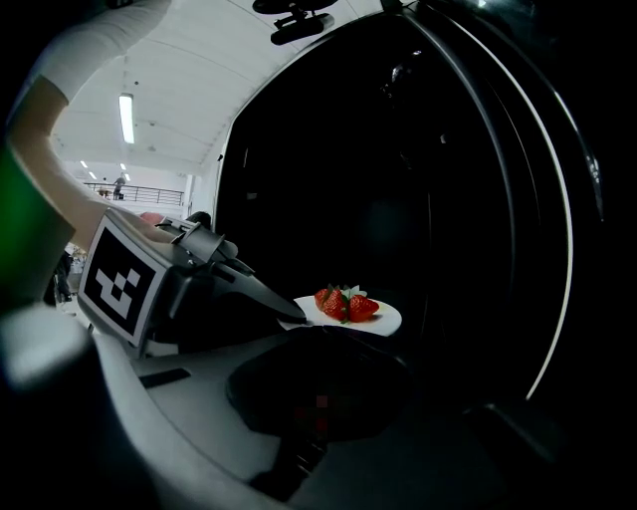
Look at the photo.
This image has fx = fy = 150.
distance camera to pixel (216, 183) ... 19.2 cm
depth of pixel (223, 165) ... 19.0 cm
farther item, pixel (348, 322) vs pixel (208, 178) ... Pixel (208, 178)
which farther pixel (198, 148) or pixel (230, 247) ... Pixel (198, 148)
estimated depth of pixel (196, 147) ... 223.5 cm
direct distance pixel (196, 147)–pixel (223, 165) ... 382.0 cm
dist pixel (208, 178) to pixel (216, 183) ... 343.7 cm
